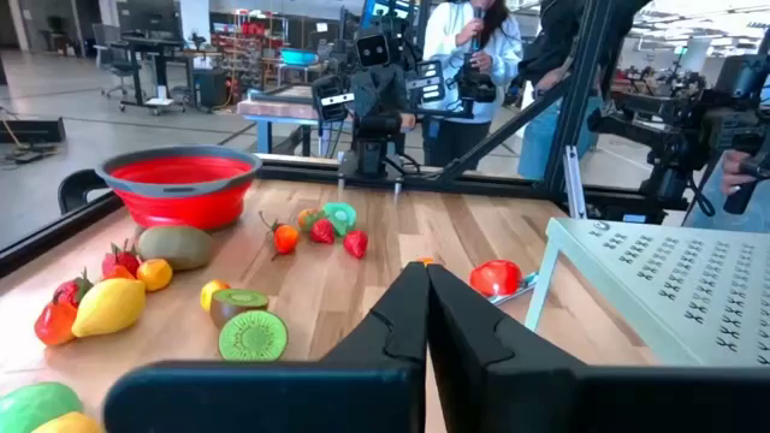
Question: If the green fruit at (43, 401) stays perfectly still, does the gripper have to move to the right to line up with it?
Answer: No

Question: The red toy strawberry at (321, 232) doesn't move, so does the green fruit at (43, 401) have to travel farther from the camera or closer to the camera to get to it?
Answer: Farther

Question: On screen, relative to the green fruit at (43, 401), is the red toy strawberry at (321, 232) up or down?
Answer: Up

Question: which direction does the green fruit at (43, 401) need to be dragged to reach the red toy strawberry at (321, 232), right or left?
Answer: Right

